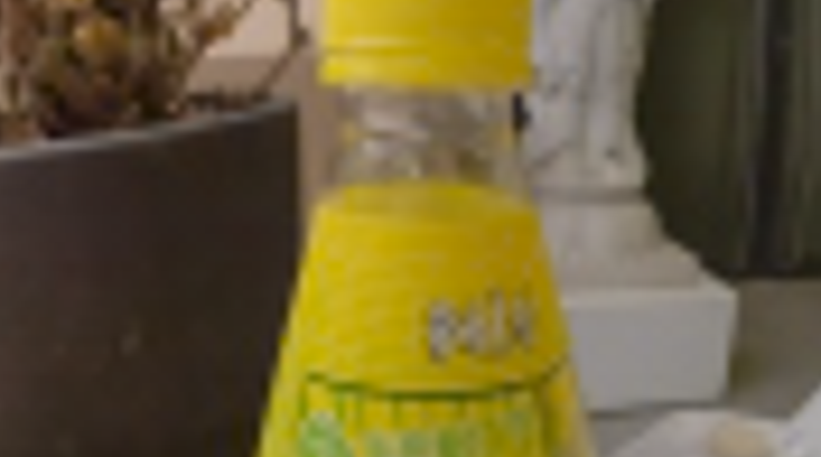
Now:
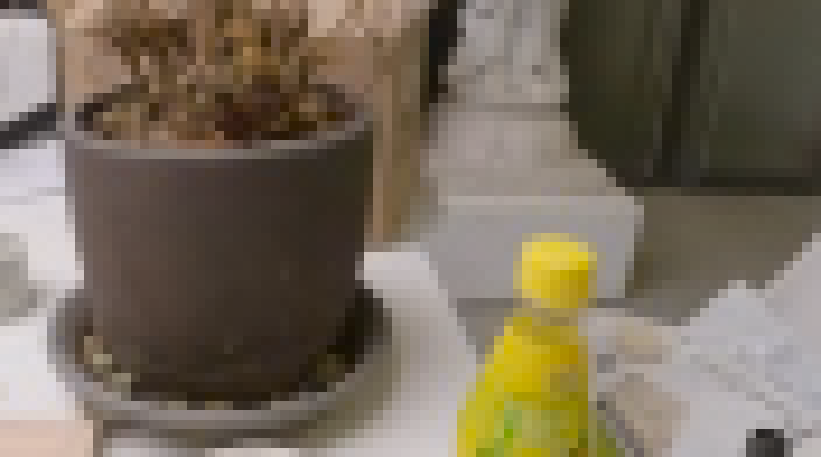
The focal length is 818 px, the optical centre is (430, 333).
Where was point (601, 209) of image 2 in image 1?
[693, 300]
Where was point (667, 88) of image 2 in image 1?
[754, 170]
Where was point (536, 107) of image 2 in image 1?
[614, 192]
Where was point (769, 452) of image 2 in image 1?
out of view
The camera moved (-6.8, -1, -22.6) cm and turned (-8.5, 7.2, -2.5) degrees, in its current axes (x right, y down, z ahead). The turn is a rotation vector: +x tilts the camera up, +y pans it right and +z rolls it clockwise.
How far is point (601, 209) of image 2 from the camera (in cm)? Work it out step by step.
Match in image 1: (693, 300)
Lens distortion: too large to triangulate
Estimated depth ≈ 227.9 cm
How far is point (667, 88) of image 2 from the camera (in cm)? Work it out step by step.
Match in image 1: (754, 170)
Lens distortion: too large to triangulate
Estimated depth ≈ 321.8 cm
